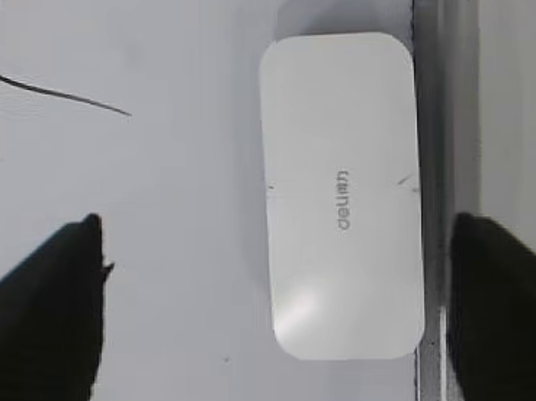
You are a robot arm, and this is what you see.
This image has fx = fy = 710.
the eraser @ x=339, y=195 lateral displacement from the jaws - 0.03 meters to the right.
the eraser @ x=339, y=195 offset from fingertips along pointing direction - 0.15 meters.
